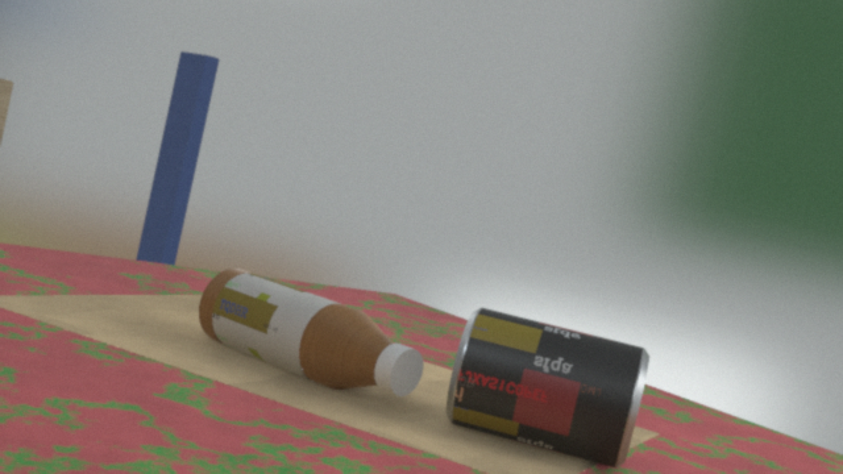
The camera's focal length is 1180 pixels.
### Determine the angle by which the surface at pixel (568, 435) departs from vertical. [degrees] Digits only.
33

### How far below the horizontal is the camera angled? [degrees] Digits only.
3

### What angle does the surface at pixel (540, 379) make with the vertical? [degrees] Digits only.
13

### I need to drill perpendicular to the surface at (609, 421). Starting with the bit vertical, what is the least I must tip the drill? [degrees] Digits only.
82

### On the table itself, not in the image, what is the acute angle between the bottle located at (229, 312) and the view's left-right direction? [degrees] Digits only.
40

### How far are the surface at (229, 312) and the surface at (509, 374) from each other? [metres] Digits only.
0.21

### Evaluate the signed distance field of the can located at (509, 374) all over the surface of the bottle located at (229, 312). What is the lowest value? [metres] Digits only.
0.02

